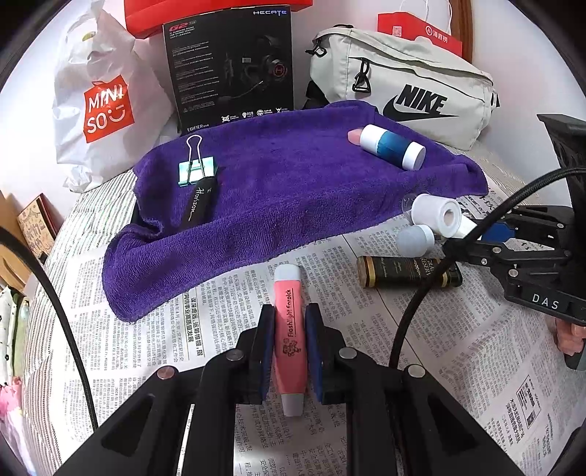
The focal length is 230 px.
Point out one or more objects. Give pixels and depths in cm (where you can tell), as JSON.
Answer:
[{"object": "newspaper", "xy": [476, 366]}, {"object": "pink flashlight earpick", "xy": [289, 329], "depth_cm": 10.8}]

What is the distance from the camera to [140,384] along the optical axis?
9.6 centimetres

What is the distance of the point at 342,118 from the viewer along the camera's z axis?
29.2cm

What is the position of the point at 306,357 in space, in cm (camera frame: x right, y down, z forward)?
(0.8, 5.0, 10.1)

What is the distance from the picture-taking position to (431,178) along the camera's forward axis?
16.4 cm

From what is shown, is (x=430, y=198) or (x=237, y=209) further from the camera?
(x=237, y=209)

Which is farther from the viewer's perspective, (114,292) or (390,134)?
(390,134)

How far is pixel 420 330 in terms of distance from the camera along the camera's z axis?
4.42 inches

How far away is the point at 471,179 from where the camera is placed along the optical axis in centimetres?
18.5

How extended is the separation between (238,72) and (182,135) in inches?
5.92

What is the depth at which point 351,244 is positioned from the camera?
15.9cm

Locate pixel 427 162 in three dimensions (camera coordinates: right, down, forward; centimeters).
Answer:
(17.1, -11.4, 22.4)

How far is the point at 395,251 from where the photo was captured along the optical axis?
154 mm

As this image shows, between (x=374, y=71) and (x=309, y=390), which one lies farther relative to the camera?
(x=374, y=71)

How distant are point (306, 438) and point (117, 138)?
15.53 inches

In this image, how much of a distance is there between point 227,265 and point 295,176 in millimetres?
118

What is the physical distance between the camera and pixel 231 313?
0.129 meters

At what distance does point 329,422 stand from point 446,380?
6.9cm
